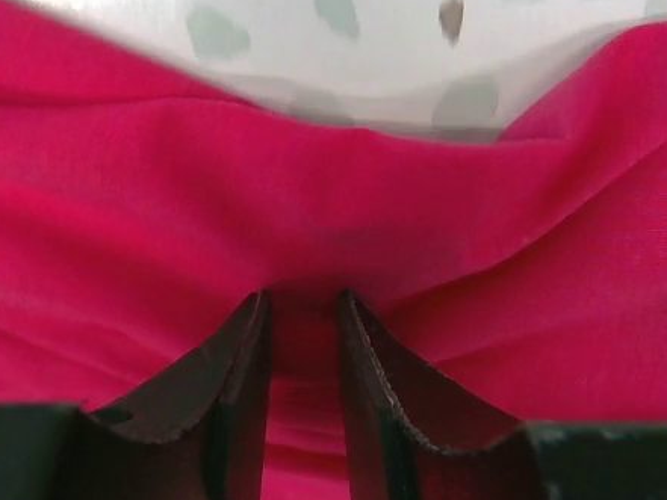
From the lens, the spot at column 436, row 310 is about 0.143 m away.
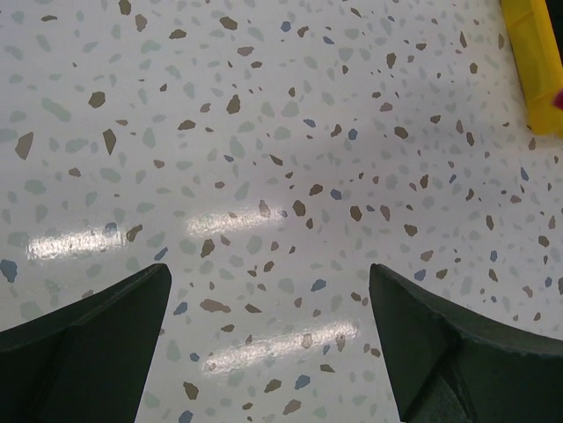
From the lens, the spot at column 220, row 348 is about 0.344 m away.
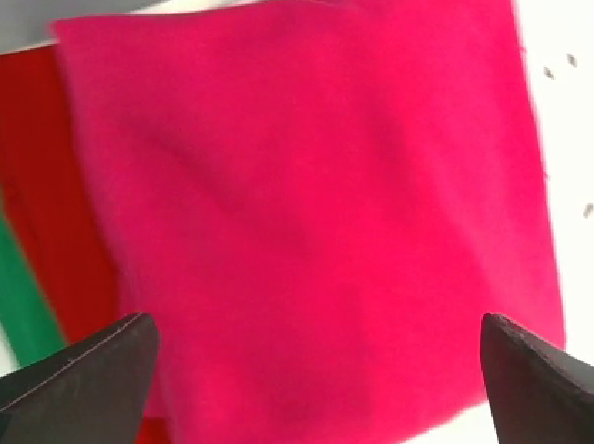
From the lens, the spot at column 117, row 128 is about 0.233 m away.
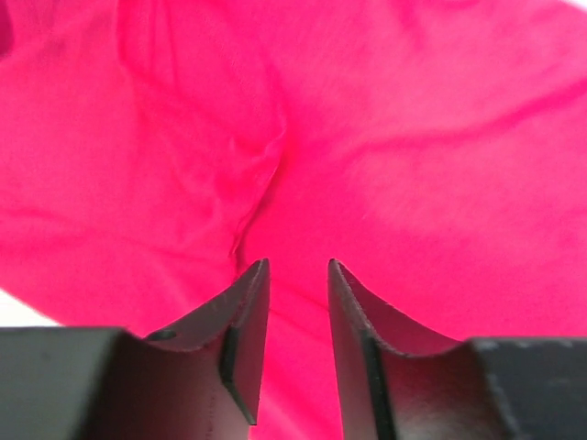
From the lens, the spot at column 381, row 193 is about 0.210 m away.
